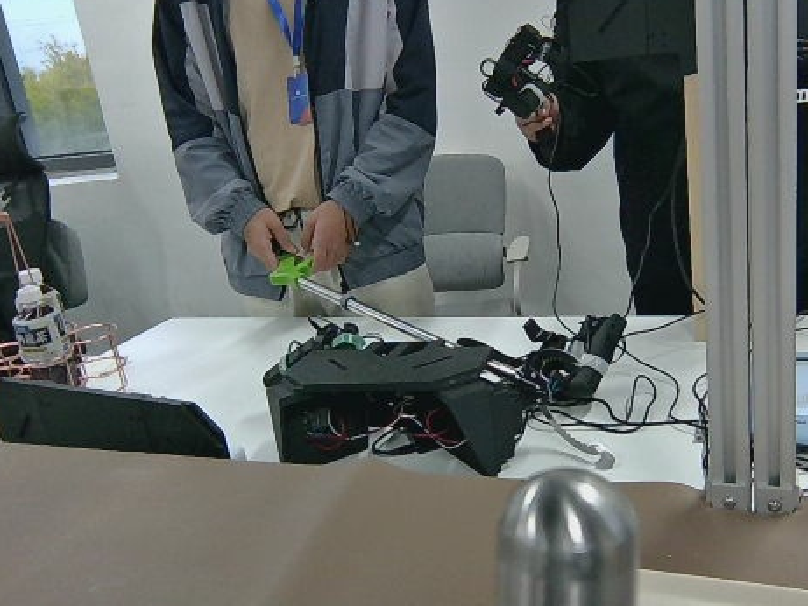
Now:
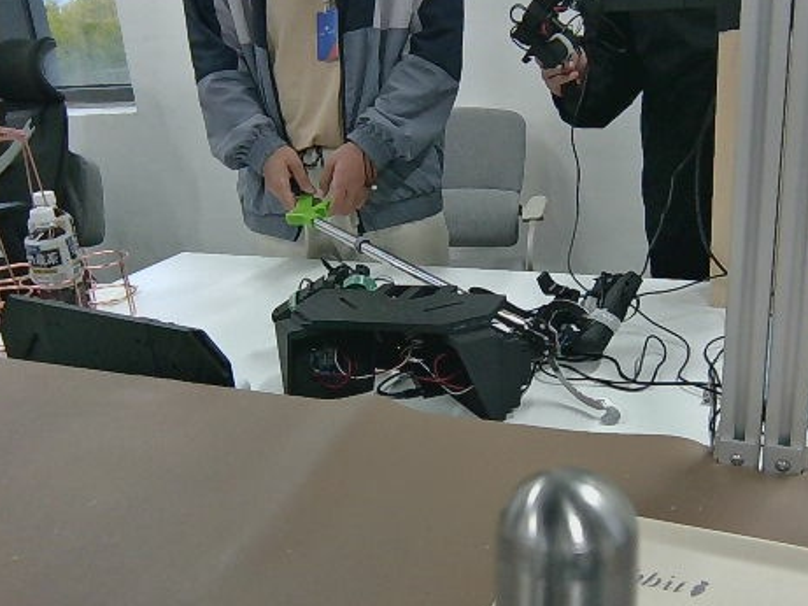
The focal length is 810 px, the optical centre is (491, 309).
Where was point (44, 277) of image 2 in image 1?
[34, 356]
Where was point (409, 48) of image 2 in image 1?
[385, 107]
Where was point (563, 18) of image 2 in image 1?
[532, 68]
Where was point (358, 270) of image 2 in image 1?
[346, 329]
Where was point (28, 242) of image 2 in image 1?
[17, 322]
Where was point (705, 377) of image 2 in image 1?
[695, 414]
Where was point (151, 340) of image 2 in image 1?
[144, 416]
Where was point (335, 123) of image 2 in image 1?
[312, 185]
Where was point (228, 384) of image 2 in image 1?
[223, 455]
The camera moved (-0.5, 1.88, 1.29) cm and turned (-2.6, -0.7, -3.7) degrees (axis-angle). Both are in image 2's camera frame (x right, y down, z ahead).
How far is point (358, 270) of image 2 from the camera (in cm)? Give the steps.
In image 1: (346, 329)
Lens distortion: small
Without the rotation = (346, 329) rotated by (2.6, 0.7, 3.7) degrees = (356, 283)
Disparity in y = 283 - 270 = 13 px
Pixels from centre = 283 - 309 = -26 px
Depth = (focal length · move down - pixels from centre · move ahead) / disparity = (810 · 1.88 - (-26) · 1.29) / 13 = (1522.8 - (-33.54)) / 13 = 1556.34 / 13 = 119.7 cm
